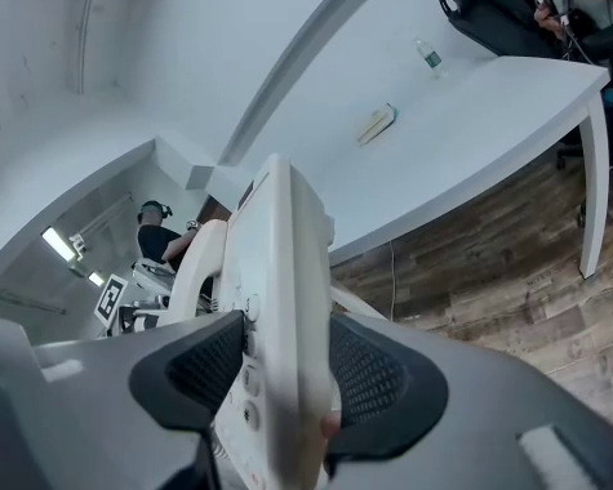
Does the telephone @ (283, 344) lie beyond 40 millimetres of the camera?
Yes
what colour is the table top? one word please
white
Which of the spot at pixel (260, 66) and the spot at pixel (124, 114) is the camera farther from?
spot at pixel (124, 114)
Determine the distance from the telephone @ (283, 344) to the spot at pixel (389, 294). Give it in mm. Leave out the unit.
1218
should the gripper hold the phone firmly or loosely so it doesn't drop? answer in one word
firmly
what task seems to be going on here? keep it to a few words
handling a corded telephone
